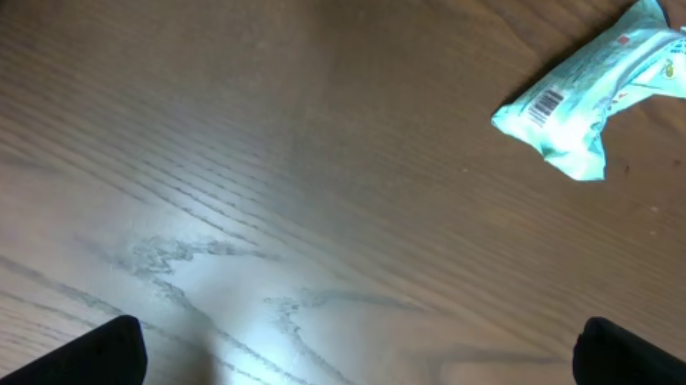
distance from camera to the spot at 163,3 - 27 centimeters
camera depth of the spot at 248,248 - 31 centimeters
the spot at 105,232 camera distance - 30 centimeters
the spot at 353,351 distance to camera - 33 centimeters
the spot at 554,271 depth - 33 centimeters
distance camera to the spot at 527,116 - 28 centimeters
